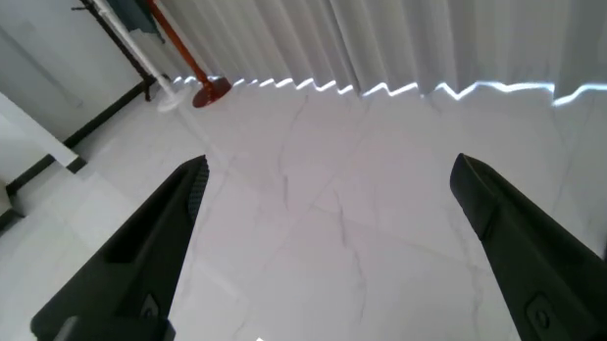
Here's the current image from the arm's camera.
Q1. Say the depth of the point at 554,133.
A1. The depth is 1.19 m.

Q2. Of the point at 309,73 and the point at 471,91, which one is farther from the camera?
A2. The point at 309,73, by depth.

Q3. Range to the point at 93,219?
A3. It's 2.17 m away.

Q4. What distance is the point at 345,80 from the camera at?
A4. That's 1.90 m.

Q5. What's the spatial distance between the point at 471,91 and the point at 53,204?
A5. Around 3.17 m, point to point.

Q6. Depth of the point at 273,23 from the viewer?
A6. 1.93 m or so.

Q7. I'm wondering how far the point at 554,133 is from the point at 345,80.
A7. Approximately 1.07 m.

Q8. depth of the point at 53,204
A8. Approximately 2.62 m.

